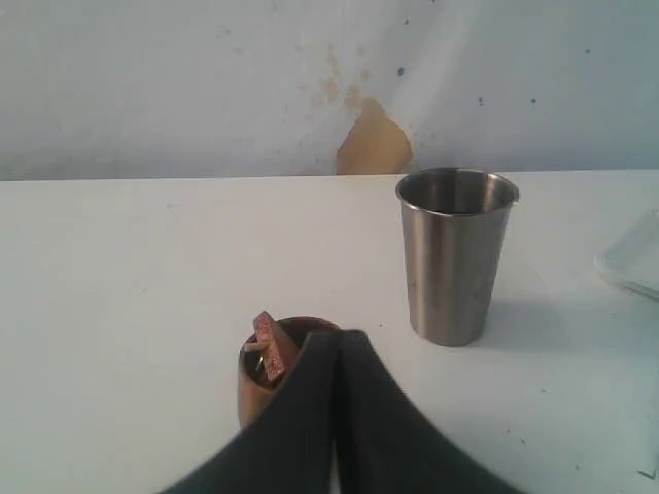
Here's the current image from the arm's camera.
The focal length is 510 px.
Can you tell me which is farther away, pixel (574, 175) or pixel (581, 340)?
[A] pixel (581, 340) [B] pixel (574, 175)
[B] pixel (574, 175)

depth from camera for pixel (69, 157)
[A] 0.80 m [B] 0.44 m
[A] 0.80 m

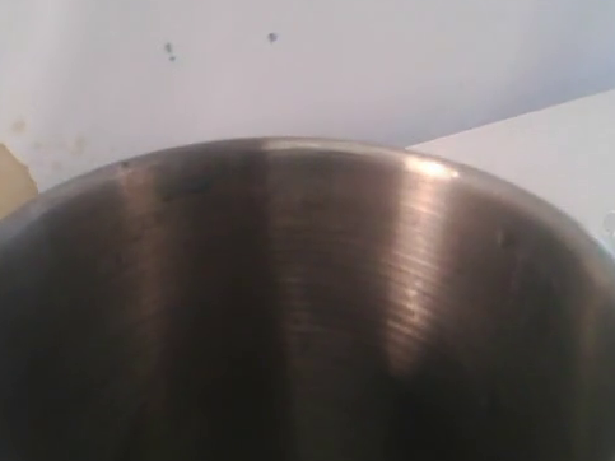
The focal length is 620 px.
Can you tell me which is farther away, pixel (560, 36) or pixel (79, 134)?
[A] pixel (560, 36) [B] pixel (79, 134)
[A] pixel (560, 36)

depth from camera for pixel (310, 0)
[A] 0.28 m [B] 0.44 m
[B] 0.44 m

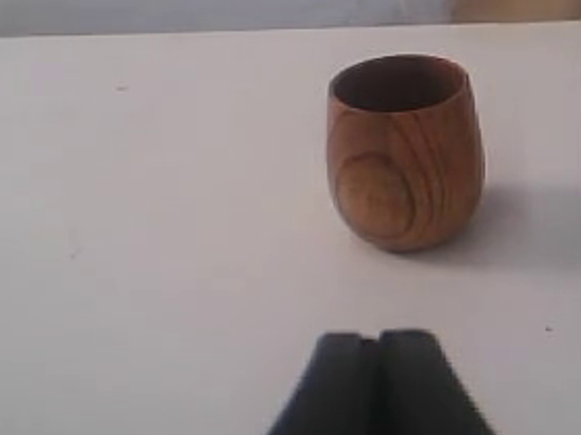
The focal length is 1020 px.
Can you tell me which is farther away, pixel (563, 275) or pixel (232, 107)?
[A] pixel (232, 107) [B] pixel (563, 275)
[A] pixel (232, 107)

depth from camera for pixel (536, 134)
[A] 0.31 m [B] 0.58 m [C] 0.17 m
[B] 0.58 m

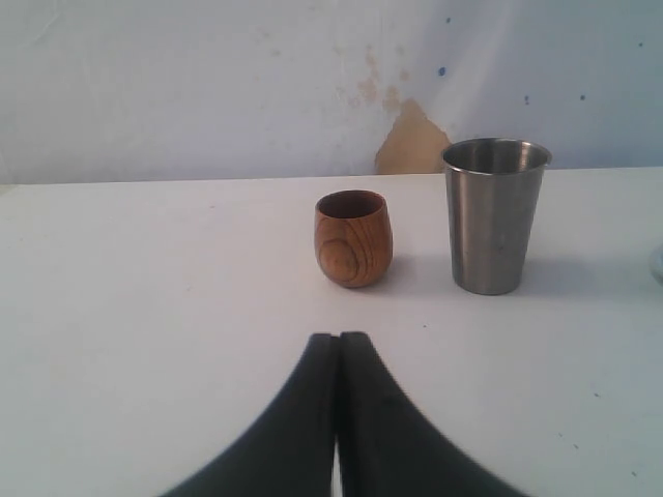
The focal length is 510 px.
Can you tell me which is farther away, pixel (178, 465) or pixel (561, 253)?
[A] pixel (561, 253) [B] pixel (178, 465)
[A] pixel (561, 253)

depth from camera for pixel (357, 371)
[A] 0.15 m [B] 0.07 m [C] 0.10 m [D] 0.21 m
[C] 0.10 m

